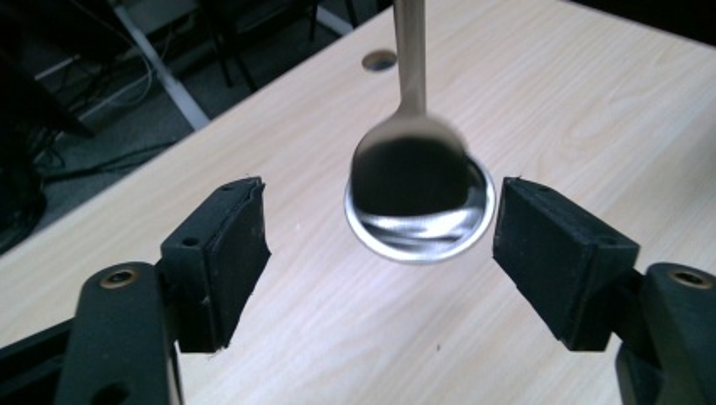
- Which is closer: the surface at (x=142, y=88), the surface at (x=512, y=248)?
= surface at (x=512, y=248)
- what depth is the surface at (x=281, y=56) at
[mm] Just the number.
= 1677
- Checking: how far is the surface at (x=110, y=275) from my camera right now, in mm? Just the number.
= 70
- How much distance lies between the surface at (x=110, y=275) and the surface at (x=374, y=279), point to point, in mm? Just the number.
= 272
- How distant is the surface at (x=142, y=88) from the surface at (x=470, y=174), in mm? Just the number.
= 1846
